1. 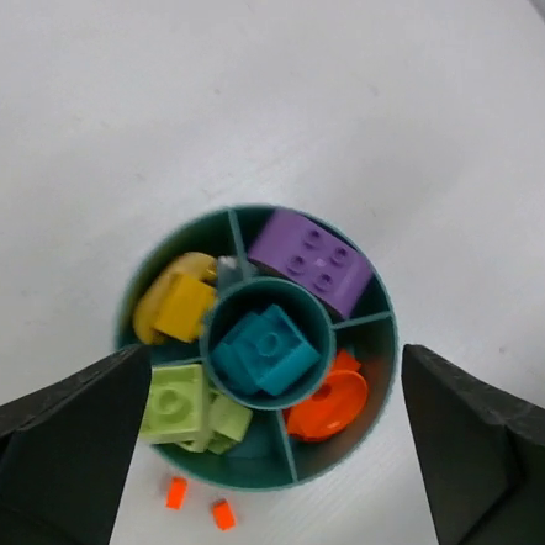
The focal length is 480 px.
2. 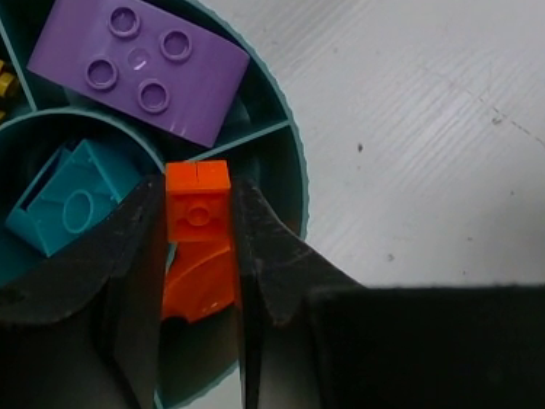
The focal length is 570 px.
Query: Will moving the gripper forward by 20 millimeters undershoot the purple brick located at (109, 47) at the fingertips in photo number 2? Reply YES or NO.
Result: YES.
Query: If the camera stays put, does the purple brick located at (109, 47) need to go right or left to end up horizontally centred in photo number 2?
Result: Right.
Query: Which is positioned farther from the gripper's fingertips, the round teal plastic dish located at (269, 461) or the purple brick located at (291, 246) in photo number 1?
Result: The round teal plastic dish.
